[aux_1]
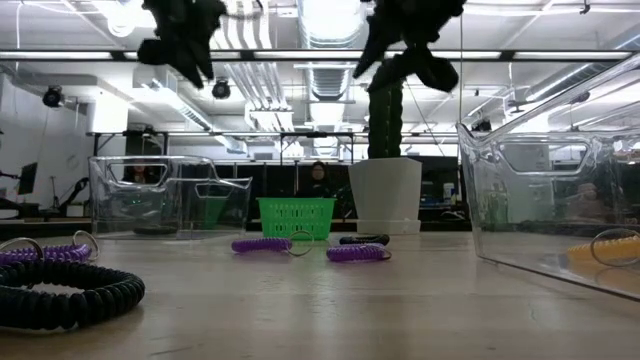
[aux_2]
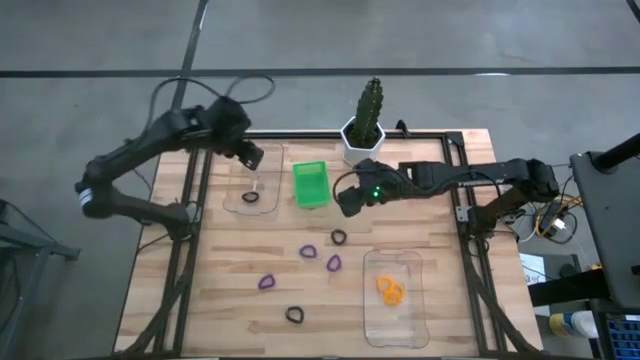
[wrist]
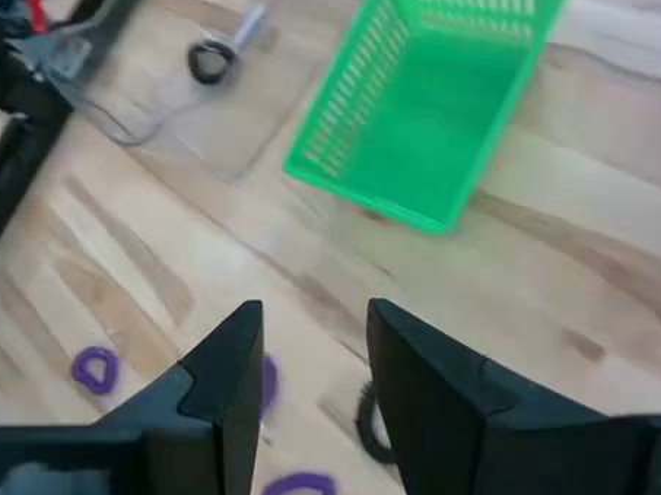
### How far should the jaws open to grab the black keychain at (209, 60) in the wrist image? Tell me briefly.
Approximately 1.6 inches.

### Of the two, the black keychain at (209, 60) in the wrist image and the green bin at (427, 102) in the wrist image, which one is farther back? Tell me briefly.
The black keychain, by depth.

